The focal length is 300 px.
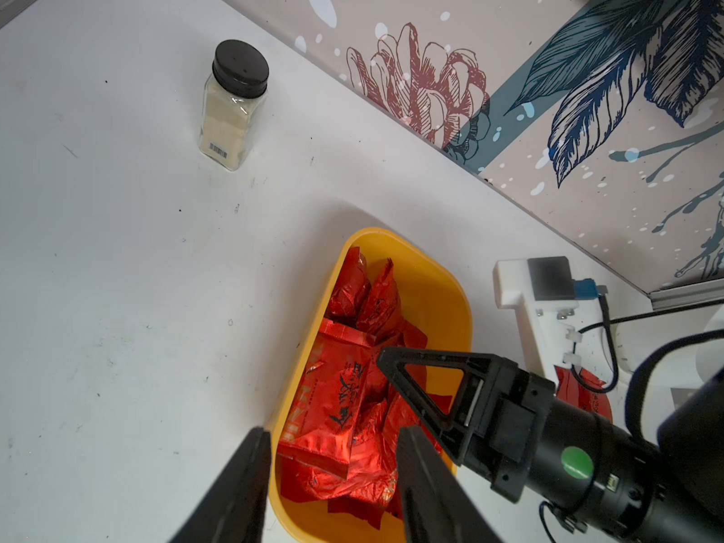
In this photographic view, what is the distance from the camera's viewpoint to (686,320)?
0.498 meters

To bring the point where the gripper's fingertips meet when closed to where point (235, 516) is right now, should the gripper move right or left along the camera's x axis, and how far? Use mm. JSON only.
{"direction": "left", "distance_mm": 19}

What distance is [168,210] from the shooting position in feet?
0.881

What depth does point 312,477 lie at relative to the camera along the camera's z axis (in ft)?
0.742

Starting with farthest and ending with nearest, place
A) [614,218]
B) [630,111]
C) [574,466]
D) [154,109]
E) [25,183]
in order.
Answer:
[614,218]
[630,111]
[154,109]
[25,183]
[574,466]

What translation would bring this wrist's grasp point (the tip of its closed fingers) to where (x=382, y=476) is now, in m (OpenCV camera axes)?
(0.023, 0.107, 0.157)

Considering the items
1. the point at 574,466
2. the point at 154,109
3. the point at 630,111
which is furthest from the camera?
the point at 630,111

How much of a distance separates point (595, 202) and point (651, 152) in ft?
0.361

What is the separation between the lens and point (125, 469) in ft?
0.677

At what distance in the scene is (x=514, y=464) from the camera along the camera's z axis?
0.166m

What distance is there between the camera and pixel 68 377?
203 millimetres

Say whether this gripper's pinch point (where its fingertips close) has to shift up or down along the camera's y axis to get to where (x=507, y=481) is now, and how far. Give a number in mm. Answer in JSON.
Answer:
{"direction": "down", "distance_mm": 53}

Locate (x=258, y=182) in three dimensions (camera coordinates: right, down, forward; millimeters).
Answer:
(-116, -92, 325)

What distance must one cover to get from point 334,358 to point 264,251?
0.130 metres

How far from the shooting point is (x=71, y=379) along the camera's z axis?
8.02 inches

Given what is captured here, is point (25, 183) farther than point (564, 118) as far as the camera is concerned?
No

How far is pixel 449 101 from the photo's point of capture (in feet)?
1.591

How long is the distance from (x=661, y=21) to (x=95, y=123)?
62.8cm

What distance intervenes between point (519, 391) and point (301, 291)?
0.208m

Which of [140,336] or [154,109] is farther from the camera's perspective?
[154,109]

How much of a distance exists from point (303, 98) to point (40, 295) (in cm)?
33.8

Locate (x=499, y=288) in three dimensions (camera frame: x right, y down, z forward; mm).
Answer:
(91, 11, 213)

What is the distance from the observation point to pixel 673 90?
445mm

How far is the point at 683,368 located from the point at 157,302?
2.289 feet

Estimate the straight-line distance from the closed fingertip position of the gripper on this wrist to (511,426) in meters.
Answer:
0.118

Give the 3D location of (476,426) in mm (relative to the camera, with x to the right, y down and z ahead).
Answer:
(62, 80, 177)

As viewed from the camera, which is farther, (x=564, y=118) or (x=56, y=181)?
(x=564, y=118)
